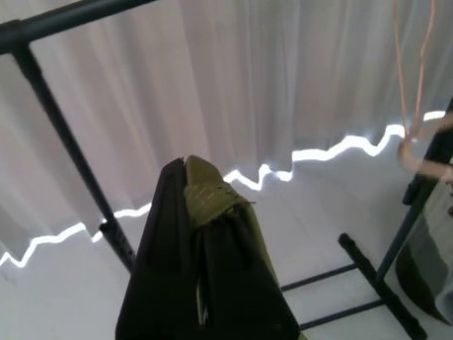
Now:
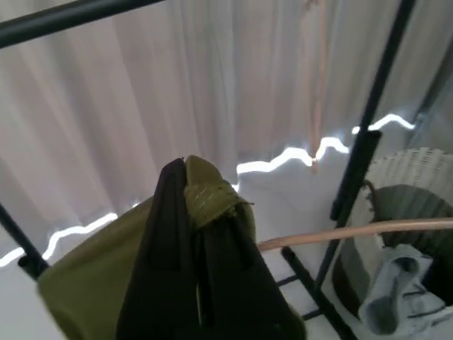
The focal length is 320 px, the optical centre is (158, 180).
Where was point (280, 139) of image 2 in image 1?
[341, 127]
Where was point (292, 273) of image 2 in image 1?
[350, 262]
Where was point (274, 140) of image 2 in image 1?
[334, 128]
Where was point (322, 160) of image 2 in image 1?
[385, 149]
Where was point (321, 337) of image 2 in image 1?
[381, 329]
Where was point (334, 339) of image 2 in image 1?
[397, 331]
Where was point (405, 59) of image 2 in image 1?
out of view
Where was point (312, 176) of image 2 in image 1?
[373, 165]
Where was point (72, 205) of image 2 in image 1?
[125, 186]
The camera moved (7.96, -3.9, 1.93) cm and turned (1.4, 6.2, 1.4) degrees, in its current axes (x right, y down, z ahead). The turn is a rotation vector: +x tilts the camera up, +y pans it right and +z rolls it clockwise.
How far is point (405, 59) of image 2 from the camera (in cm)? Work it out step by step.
In image 1: out of view, so can't triangulate
Depth by eye ≈ 130.7 cm
